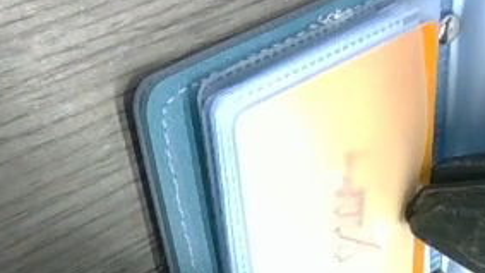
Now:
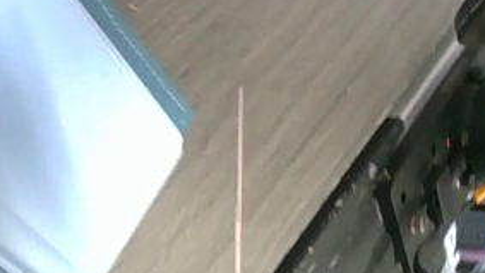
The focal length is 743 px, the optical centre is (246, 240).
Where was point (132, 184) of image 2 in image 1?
out of view
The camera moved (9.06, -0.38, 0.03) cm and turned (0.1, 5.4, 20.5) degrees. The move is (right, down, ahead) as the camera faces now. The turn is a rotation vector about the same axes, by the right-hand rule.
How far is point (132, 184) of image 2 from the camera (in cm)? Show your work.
In image 1: out of view, so can't triangulate
Depth by eye ≈ 21.8 cm
